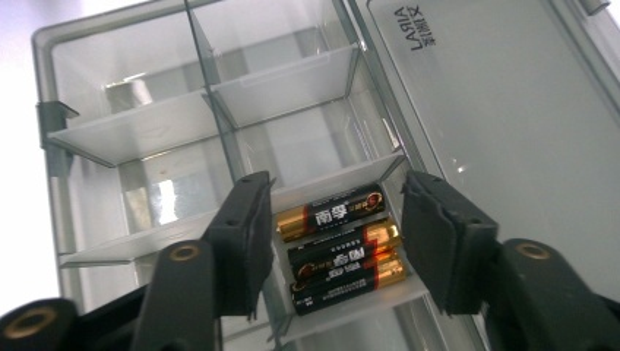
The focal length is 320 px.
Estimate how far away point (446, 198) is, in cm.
8.2
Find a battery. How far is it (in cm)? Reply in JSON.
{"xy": [356, 204], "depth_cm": 14.3}
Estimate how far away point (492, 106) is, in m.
0.17
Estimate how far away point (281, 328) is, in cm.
11.1
